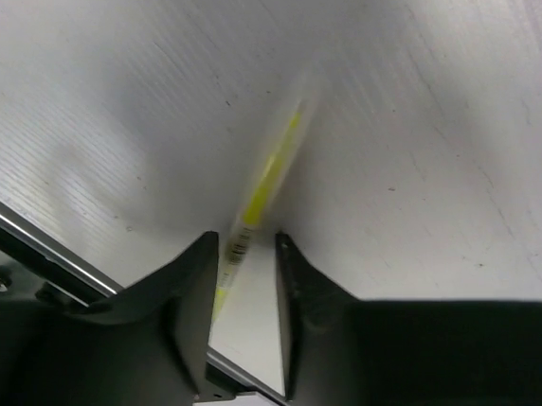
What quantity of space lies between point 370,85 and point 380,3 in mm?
20

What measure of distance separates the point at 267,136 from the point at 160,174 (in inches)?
1.78

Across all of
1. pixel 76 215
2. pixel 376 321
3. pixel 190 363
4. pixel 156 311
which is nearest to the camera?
pixel 376 321

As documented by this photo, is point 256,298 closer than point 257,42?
No

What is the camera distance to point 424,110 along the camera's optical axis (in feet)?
0.331

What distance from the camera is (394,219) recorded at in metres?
0.130

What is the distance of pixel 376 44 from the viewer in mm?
91

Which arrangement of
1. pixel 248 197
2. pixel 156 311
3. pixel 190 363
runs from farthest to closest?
pixel 248 197 → pixel 190 363 → pixel 156 311

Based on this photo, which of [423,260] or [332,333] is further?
[423,260]

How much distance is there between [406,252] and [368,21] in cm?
8.6

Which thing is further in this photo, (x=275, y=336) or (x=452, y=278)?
(x=275, y=336)

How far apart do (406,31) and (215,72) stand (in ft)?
0.166

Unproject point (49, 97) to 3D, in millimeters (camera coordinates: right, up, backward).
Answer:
(-74, 35, -120)

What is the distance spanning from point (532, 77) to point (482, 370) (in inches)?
3.42

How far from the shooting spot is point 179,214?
149mm

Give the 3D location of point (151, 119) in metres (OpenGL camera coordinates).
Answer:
(-0.039, 0.027, -0.119)

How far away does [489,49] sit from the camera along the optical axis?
0.088 meters

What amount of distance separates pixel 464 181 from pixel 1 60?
149mm

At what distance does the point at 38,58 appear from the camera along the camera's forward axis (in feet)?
0.363

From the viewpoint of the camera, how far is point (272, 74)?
10.1 centimetres

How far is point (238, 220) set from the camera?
0.476 ft

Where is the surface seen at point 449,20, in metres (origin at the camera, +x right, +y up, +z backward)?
(0.041, 0.042, -0.085)

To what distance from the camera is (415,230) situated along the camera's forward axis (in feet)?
0.433
